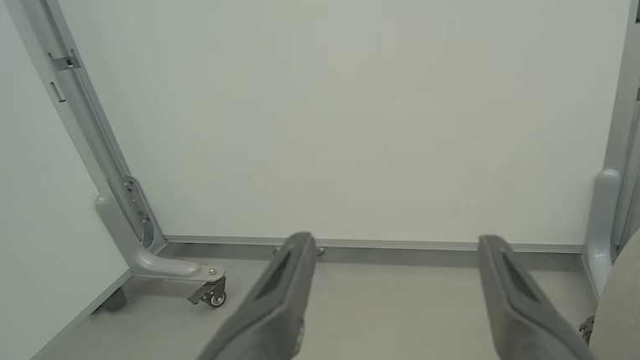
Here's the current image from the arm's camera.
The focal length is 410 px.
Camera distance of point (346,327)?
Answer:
Looks like 72.4 cm.
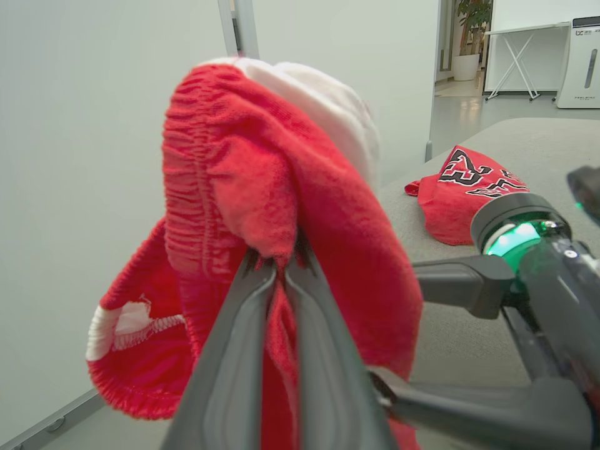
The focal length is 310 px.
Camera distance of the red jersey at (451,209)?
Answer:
Looks like 45.6 cm.
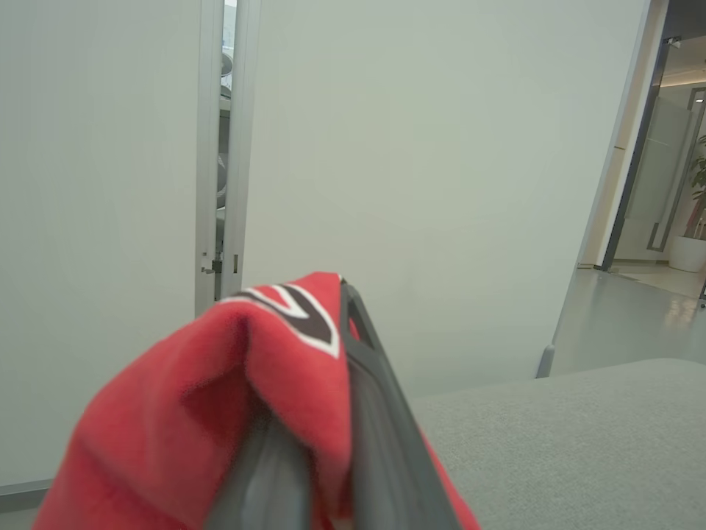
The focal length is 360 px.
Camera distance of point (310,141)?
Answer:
Looks like 60.8 cm.
